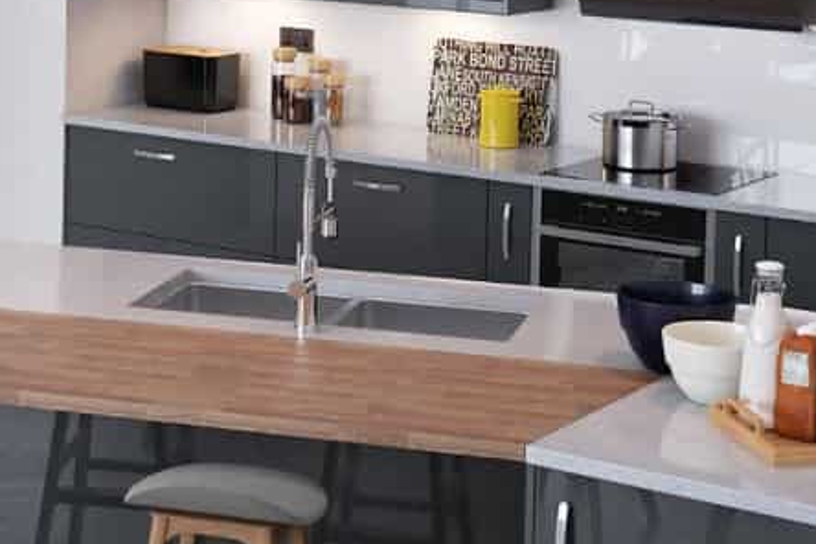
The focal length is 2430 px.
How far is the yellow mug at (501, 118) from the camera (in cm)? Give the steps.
Endpoints: (500, 86), (498, 151)
Actual span ≈ 20.3 cm
Span in the image = √((500 − 498)² + (151 − 86)²) = 65 px
Distance from the camera = focal length × actual span ÷ span in the image = 2430 × 20.3 ÷ 65 = 758.9 cm
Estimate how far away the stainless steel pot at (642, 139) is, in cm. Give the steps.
Endpoints: (600, 138), (678, 138)
Actual span ≈ 22.6 cm
Span in the image = 678 − 600 = 78 px
Distance from the camera = focal length × actual span ÷ span in the image = 2430 × 22.6 ÷ 78 = 704.1 cm
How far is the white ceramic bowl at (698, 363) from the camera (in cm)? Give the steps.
Endpoints: (702, 320), (702, 405)
Actual span ≈ 15.2 cm
Span in the image = 405 − 320 = 85 px
Distance from the camera = focal length × actual span ÷ span in the image = 2430 × 15.2 ÷ 85 = 434.5 cm
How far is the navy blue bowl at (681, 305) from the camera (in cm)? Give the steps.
Endpoints: (616, 309), (734, 309)
Actual span ≈ 22.1 cm
Span in the image = 734 − 616 = 118 px
Distance from the camera = focal length × actual span ÷ span in the image = 2430 × 22.1 ÷ 118 = 455.1 cm
